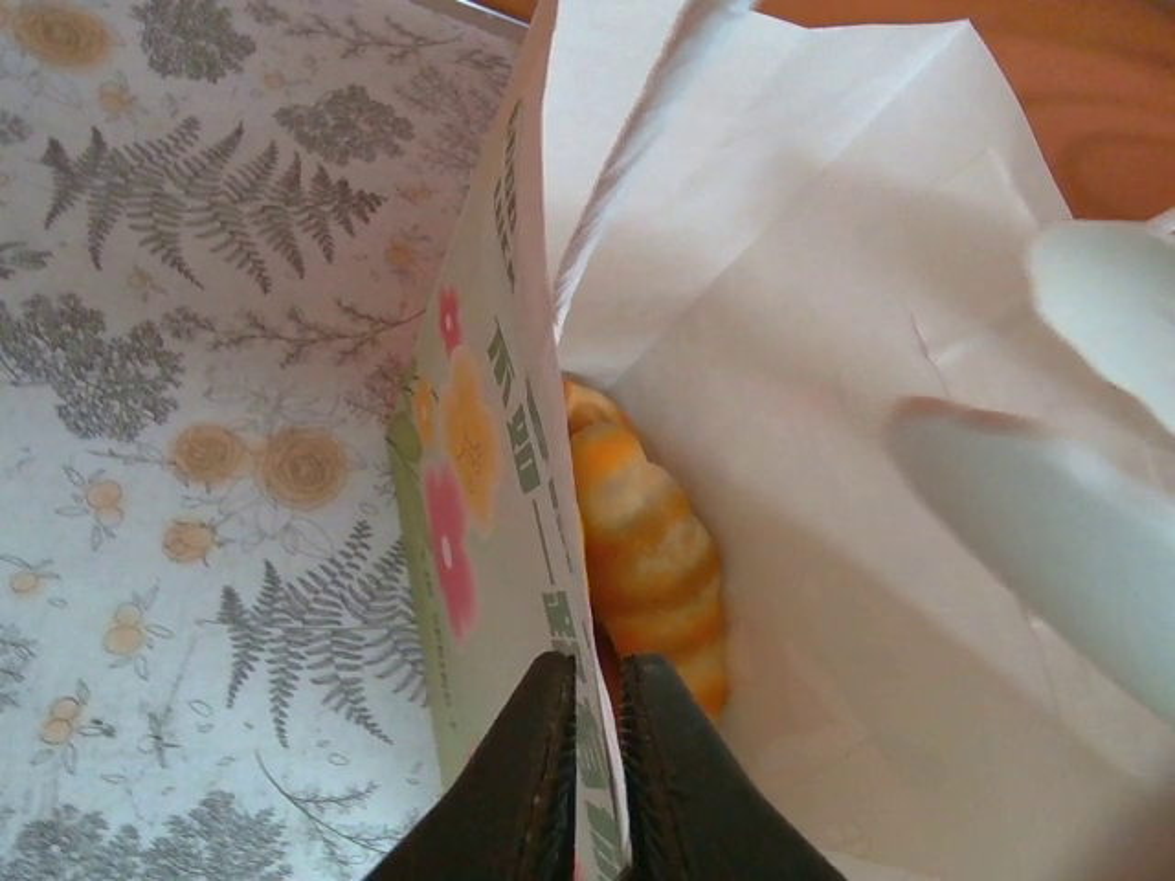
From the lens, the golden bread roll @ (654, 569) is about 27.4 centimetres away.
